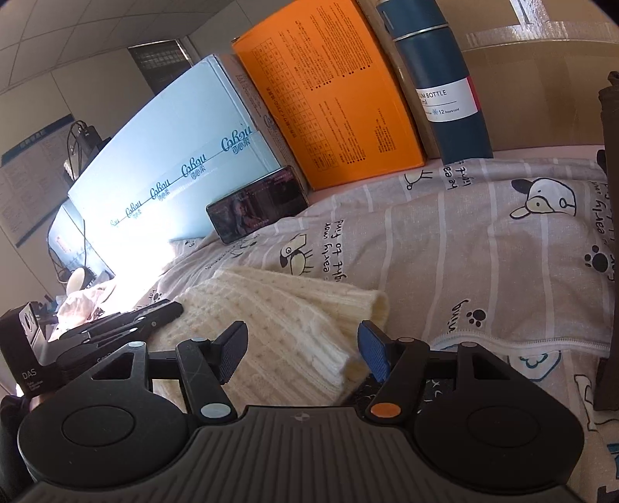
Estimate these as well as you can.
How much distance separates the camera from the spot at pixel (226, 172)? 42.4 centimetres.
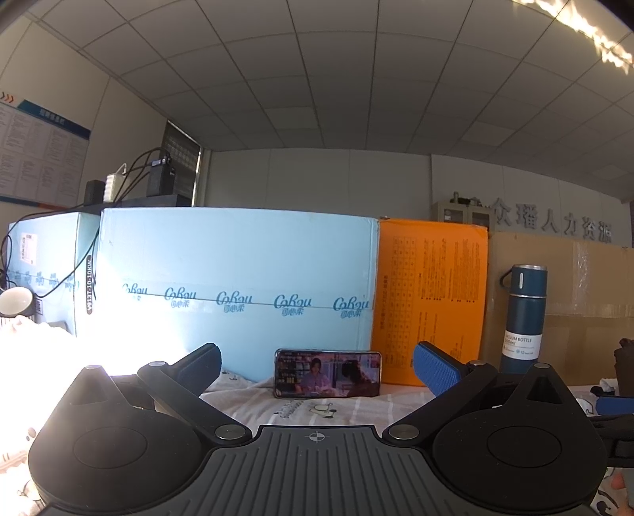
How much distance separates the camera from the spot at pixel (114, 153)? 225.4 centimetres.
